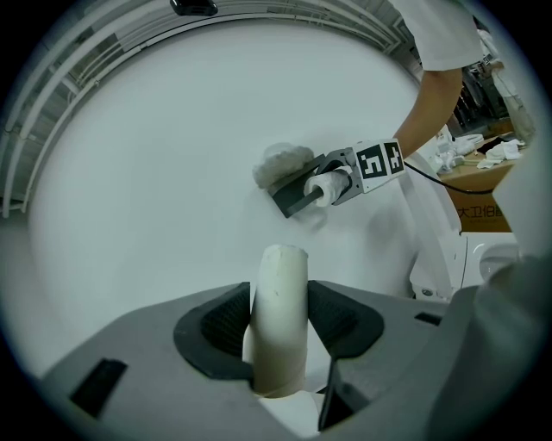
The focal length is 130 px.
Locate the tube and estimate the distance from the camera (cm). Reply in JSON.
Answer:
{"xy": [278, 319], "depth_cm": 7.4}

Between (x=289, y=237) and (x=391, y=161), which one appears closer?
(x=391, y=161)

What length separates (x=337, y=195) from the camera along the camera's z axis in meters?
0.289

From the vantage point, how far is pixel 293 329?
72 mm

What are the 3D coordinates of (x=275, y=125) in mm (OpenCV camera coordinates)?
(-8, -316, 385)

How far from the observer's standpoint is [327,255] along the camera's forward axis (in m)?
0.405

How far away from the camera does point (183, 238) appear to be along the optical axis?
1.051ft

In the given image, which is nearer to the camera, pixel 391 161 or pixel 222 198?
pixel 391 161

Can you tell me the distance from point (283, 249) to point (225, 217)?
29.4 centimetres

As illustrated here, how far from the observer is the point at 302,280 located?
9.2cm

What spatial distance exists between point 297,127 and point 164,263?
0.623 metres

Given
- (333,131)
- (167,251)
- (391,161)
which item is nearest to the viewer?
(391,161)

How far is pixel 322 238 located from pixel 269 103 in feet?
1.684

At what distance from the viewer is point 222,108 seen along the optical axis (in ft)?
1.145

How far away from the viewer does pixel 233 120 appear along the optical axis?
14.05 inches

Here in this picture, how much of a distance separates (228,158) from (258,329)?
40.0cm

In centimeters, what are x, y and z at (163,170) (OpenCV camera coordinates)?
(-35.0, -14.6, 31.0)

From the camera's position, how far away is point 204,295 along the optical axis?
0.198ft
